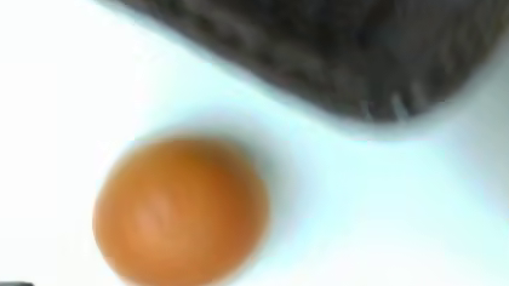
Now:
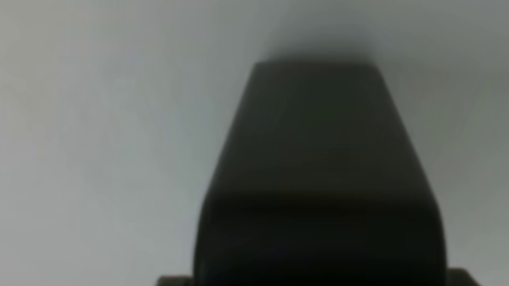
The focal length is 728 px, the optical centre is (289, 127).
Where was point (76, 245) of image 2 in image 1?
out of view
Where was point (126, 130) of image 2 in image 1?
out of view
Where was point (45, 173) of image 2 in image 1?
out of view
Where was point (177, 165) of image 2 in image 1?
out of view
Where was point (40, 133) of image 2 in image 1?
out of view
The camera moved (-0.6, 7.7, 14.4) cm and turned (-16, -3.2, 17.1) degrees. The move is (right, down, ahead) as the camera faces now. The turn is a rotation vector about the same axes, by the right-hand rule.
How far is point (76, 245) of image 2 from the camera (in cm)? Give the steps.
Same point in image 1: out of view, so can't triangulate
Estimated depth ≈ 21.7 cm
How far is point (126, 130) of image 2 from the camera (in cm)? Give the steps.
Same point in image 1: out of view, so can't triangulate
Estimated depth ≈ 20.7 cm
